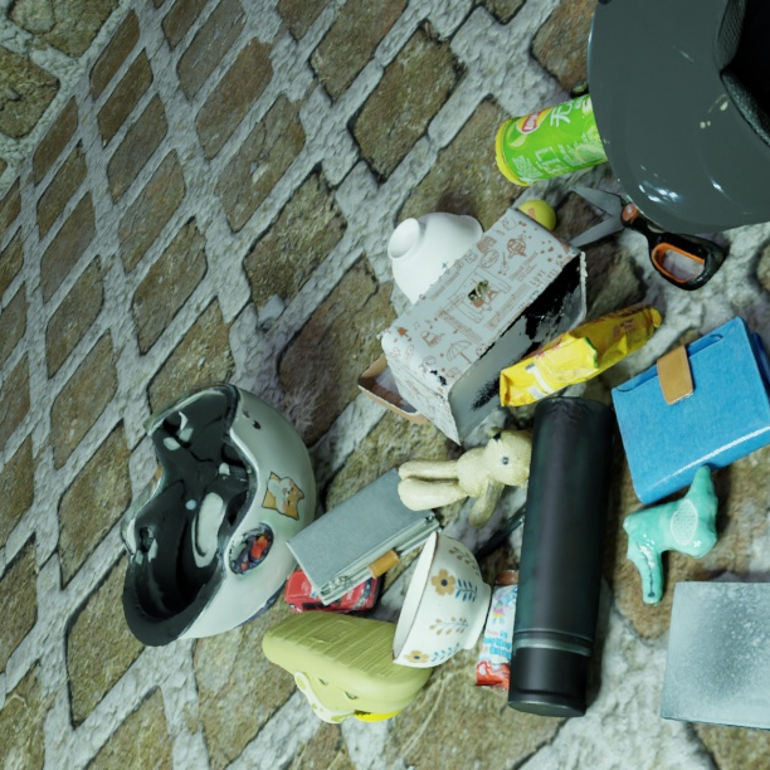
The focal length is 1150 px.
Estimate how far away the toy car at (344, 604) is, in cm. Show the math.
Edge pixels: (284, 589), (379, 598)
Actual span ≈ 9.4 cm
Span in the image = sqrt((379 - 284)^2 + (598 - 589)^2) = 95 px
Distance from the camera = focal length * actual span / span in the image = 1150 * 9.4 / 95 = 113.8 cm
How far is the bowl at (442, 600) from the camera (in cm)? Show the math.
Edge pixels: (459, 541), (420, 668)
Actual span ≈ 11.2 cm
Span in the image = sqrt((459 - 420)^2 + (668 - 541)^2) = 133 px
Distance from the camera = focal length * actual span / span in the image = 1150 * 11.2 / 133 = 96.8 cm
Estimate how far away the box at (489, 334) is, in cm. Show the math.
Edge pixels: (569, 245), (408, 415)
Actual span ≈ 21.3 cm
Span in the image = sqrt((569 - 408)^2 + (415 - 245)^2) = 234 px
Distance from the camera = focal length * actual span / span in the image = 1150 * 21.3 / 234 = 104.7 cm
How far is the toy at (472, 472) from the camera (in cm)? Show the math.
Edge pixels: (399, 499), (531, 452)
Actual span ≈ 12.5 cm
Span in the image = sqrt((531 - 399)^2 + (499 - 452)^2) = 140 px
Distance from the camera = focal length * actual span / span in the image = 1150 * 12.5 / 140 = 102.7 cm
